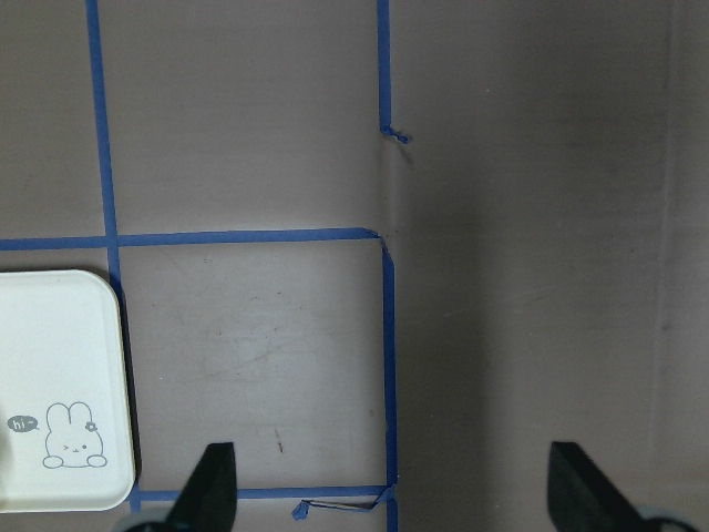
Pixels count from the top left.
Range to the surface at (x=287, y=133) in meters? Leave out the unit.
0.435

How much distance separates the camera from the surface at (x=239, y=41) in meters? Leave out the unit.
0.425

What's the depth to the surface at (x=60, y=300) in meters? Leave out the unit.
0.452

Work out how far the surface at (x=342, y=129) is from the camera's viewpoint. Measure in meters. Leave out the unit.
0.434

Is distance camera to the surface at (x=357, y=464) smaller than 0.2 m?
Nope

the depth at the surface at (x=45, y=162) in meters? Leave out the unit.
0.439

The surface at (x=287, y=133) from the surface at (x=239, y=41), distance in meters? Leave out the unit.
0.083

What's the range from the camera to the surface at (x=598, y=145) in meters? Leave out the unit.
0.435

